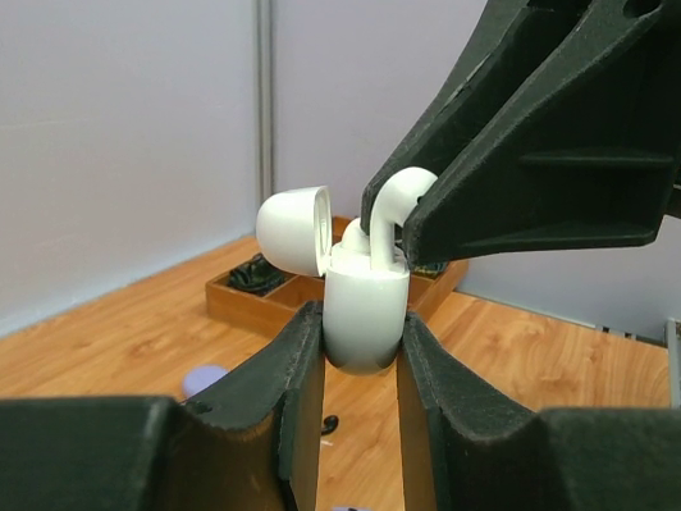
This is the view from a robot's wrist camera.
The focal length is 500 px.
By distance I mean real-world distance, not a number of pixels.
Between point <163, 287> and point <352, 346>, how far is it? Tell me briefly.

They're about 684 mm apart.

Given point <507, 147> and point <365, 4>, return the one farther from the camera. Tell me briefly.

I'd go with point <365, 4>.

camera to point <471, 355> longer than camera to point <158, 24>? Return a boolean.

False

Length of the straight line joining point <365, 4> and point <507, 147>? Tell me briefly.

786 mm

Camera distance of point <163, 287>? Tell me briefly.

747 mm or so.

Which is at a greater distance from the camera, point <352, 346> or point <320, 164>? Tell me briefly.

Point <320, 164> is more distant.

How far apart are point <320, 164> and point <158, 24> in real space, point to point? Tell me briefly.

Somewhere around 350 mm.

